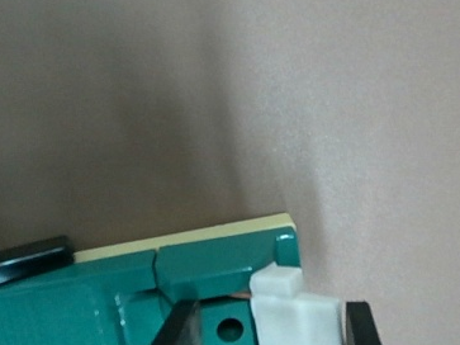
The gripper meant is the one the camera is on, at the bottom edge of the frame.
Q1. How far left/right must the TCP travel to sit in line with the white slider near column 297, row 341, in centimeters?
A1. Just about 1.0 cm right.

